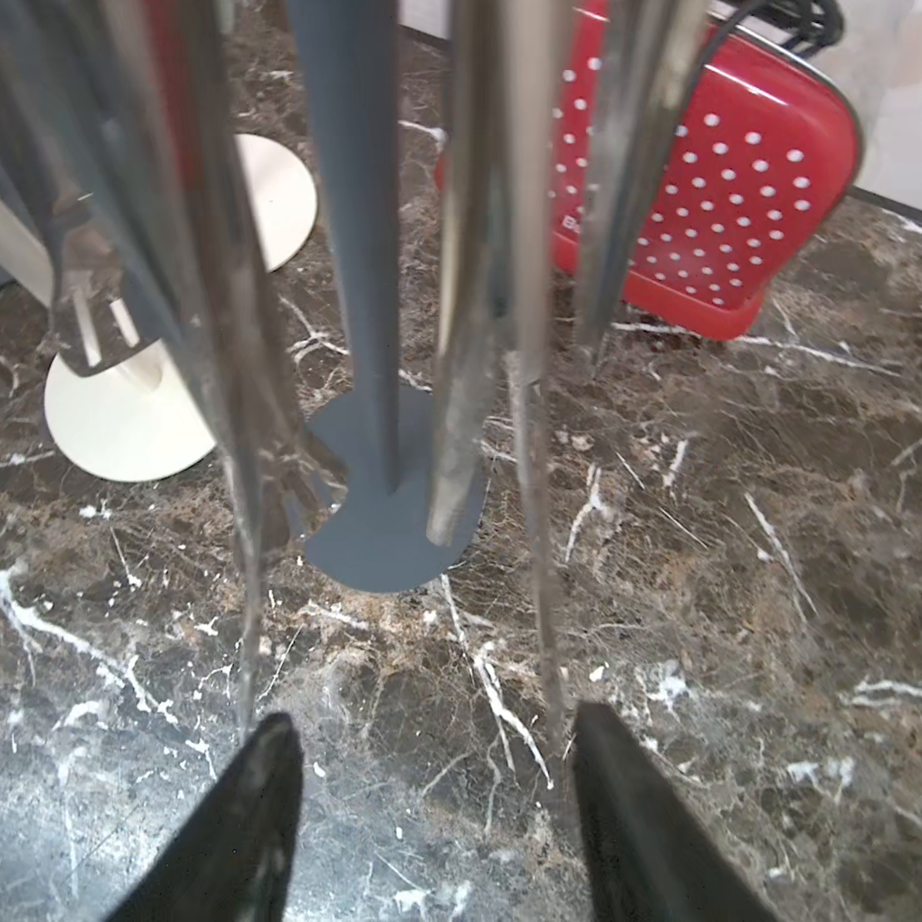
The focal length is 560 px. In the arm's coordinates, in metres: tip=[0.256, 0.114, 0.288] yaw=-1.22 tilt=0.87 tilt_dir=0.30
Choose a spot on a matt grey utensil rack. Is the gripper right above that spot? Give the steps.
Matt grey utensil rack: at (357, 183)
Going straight down, the gripper lands at: (412, 691)
Error right in the image ≈ -0.019 m
Error up in the image ≈ 0.099 m
Image right, in the arm's axes = (cos(yaw), sin(yaw)) = (cos(-1.22), sin(-1.22)) = (0.344, -0.939)
Image up, in the arm's axes = (-sin(yaw), cos(yaw)) = (0.939, 0.344)
Move = error right × image right + error up × image up = -0.019 × (0.344, -0.939) + 0.099 × (0.939, 0.344) = (0.086, 0.052) m
Target = tip + move = (0.256, 0.114) + (0.086, 0.052) = (0.342, 0.166) m
Distance to move = √(0.086² + 0.052²) = 0.100 m
Lined up (within 0.02 m)? 0.100 ≥ 0.02, so no
